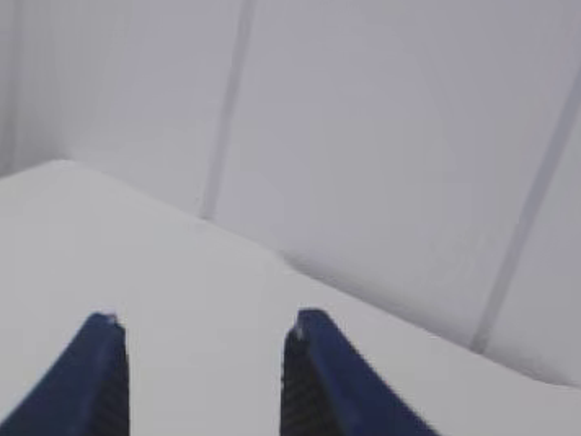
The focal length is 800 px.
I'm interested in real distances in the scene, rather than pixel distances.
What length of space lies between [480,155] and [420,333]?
0.767 feet

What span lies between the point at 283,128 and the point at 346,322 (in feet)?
0.858

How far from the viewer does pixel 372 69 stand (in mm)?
962

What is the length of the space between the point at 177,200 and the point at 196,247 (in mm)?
114

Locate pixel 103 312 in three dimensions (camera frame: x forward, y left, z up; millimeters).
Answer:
(924, 217, -111)

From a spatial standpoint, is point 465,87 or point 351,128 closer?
point 465,87

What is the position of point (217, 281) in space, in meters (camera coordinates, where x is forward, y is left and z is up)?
(1.032, 0.093, -0.082)

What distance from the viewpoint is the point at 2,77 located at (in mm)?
1313

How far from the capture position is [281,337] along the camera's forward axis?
37.39 inches

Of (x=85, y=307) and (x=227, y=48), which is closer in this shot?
(x=85, y=307)

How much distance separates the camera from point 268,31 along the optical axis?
1019 mm

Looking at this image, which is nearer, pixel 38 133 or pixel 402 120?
pixel 402 120

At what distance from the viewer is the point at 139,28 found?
1.129 meters

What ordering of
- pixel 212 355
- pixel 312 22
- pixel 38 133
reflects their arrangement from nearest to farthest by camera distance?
1. pixel 212 355
2. pixel 312 22
3. pixel 38 133

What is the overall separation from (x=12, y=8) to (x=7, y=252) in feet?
1.537

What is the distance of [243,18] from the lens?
103.4 centimetres

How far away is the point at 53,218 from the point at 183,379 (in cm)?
38.4

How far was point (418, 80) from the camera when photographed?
3.081 feet

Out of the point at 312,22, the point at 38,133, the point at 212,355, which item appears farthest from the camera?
the point at 38,133

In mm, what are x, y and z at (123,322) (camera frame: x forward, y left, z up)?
(917, 192, -120)

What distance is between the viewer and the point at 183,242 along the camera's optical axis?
111.3 cm

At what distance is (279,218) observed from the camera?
1098 mm

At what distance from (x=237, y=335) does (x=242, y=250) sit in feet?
0.669
